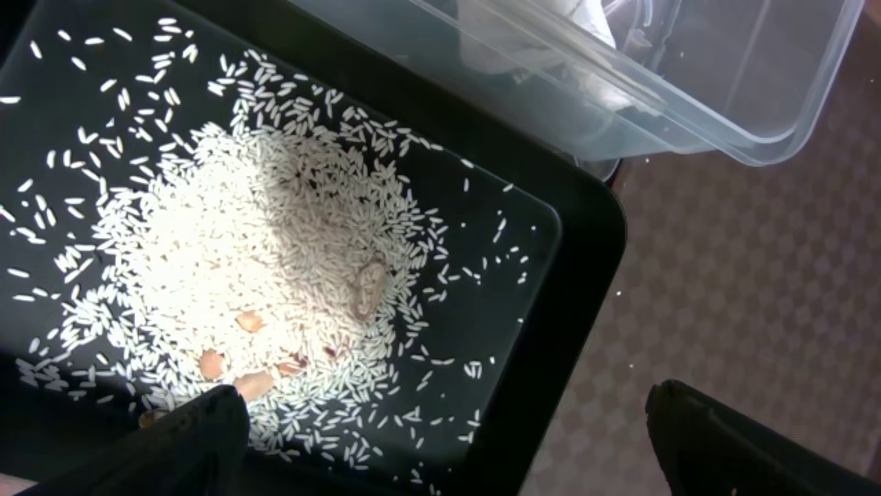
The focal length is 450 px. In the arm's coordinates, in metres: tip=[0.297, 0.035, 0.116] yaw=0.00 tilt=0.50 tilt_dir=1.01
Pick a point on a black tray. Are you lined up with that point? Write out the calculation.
Black tray: at (270, 25)
Going straight down, the gripper lands at: (368, 310)
Gap right in the picture ~ -0.043 m
Gap up in the picture ~ 0.121 m
Picture right, in the arm's axes = (cos(yaw), sin(yaw)) = (cos(0.00), sin(0.00)) = (1.000, 0.000)
Picture up, in the arm's axes = (-sin(yaw), cos(yaw)) = (0.000, 1.000)
Move = gap right * picture right + gap up * picture up = -0.043 * (1.000, 0.000) + 0.121 * (0.000, 1.000) = (-0.043, 0.121) m
Target = tip + move = (0.297, 0.035) + (-0.043, 0.121) = (0.254, 0.156) m
Length of the move = sqrt((-0.043)**2 + 0.121**2) = 0.128 m
Lined up (within 0.02 m)? 0.128 >= 0.02, so no
